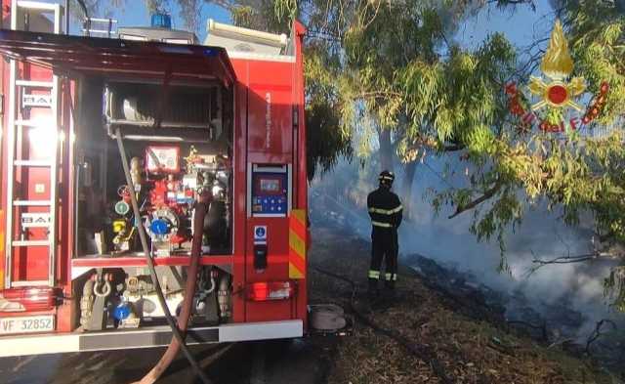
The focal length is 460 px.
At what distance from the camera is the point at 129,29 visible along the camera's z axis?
15.1ft

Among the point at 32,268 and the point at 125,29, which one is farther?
the point at 125,29

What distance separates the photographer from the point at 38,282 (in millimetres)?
3539

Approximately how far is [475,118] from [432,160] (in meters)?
2.71

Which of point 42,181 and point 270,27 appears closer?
point 42,181

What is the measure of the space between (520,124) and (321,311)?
323 cm

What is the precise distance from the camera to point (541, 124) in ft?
17.4

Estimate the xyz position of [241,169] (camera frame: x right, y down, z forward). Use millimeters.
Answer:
(-600, -190, 3873)

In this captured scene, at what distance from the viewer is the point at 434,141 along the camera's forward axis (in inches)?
220

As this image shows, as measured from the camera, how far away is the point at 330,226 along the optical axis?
2294 centimetres

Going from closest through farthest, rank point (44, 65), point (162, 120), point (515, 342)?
point (44, 65)
point (162, 120)
point (515, 342)

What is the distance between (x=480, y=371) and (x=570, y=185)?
7.98 ft

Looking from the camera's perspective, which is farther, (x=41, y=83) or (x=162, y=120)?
(x=162, y=120)

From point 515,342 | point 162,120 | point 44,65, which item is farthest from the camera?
point 515,342

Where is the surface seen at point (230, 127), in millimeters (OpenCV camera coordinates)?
(-787, -622, 4406)

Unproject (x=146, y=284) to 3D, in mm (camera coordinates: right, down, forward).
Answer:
(-1429, 801, 3941)

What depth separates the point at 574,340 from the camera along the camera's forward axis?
7109mm

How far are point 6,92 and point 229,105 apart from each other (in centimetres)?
176

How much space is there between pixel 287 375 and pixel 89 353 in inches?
81.3

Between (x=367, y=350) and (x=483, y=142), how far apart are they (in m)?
2.61

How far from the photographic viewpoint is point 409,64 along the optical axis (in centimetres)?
536

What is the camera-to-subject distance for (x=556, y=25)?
18.1 feet

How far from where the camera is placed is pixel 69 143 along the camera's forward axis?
11.9ft
